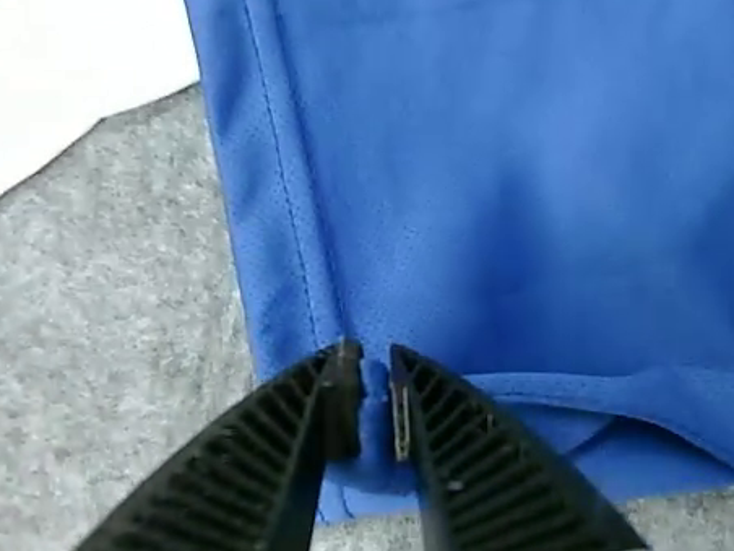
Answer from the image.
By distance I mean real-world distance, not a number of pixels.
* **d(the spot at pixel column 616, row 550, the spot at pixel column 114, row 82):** 0.141m
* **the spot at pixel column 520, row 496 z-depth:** 0.092m
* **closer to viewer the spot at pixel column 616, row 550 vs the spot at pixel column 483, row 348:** The spot at pixel column 616, row 550
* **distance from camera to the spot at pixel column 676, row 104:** 0.146m
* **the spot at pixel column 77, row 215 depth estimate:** 0.175m
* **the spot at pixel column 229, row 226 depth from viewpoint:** 0.158m
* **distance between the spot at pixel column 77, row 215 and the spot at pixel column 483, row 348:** 0.098m
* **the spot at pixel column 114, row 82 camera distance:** 0.168m
